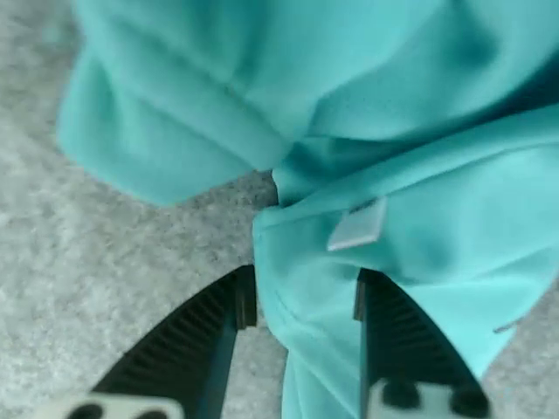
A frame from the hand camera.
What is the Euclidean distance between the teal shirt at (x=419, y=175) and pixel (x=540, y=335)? Looks like 10.4 centimetres.
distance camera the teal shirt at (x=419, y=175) Somewhere near 12.4 centimetres.
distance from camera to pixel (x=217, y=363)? Close to 9.6 centimetres.
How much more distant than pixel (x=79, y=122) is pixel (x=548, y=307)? That's about 3.5 centimetres.
